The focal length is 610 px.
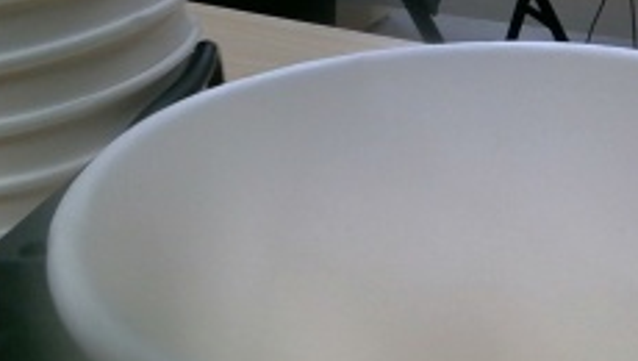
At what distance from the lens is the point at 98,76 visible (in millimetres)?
138

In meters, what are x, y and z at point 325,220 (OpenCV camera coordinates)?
(0.002, 0.007, 0.110)

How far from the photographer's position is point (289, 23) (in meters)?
0.56

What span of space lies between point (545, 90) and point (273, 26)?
0.47 metres

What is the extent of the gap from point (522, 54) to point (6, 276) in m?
0.09

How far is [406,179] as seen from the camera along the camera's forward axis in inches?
4.52

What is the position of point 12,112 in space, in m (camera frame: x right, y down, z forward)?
(-0.065, -0.015, 0.133)

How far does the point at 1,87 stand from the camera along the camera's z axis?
0.427 ft

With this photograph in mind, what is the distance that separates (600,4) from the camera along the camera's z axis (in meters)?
1.42

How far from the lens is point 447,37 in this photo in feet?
5.58

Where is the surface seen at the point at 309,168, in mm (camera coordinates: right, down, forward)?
(-1, -2, 108)

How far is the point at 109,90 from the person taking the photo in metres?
0.14

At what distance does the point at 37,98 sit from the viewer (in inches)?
5.25

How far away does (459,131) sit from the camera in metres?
0.11
